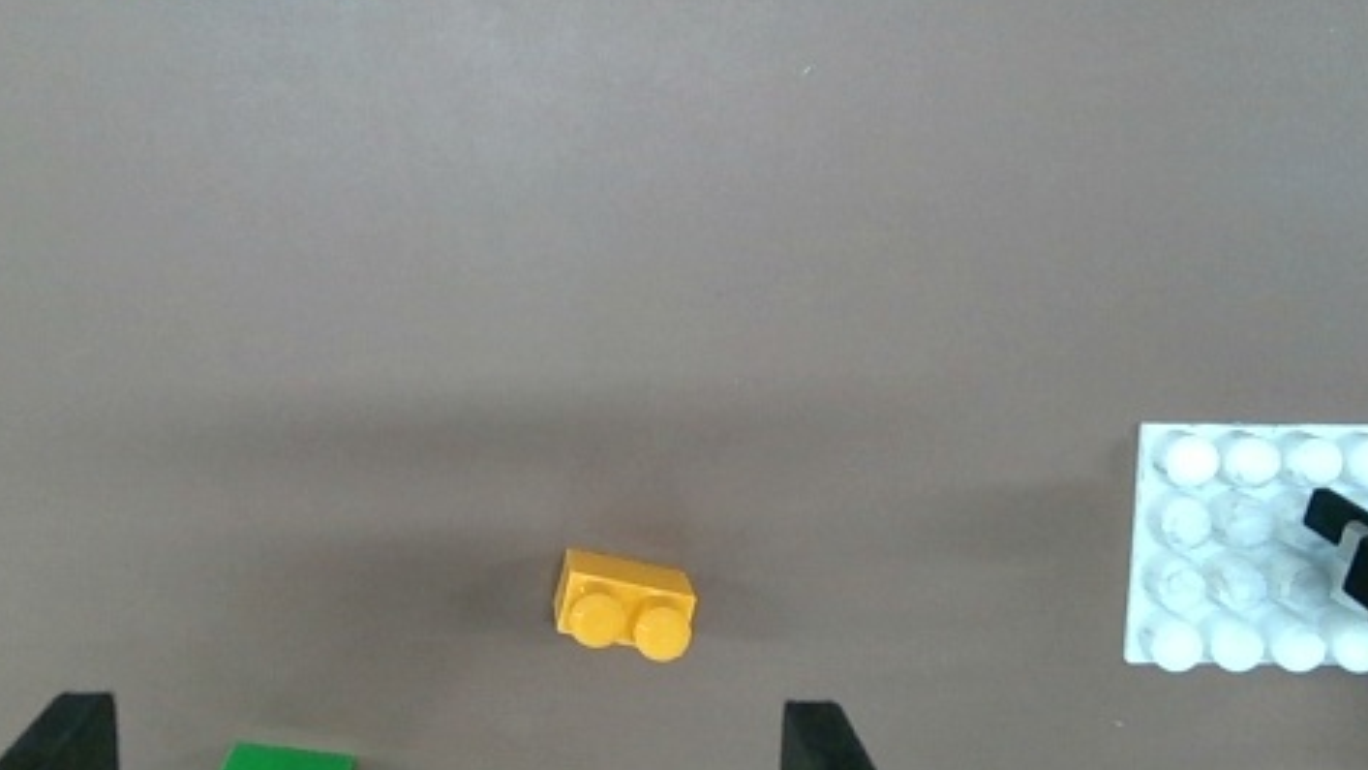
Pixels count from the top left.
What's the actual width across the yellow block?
43 mm
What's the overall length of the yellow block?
64 mm
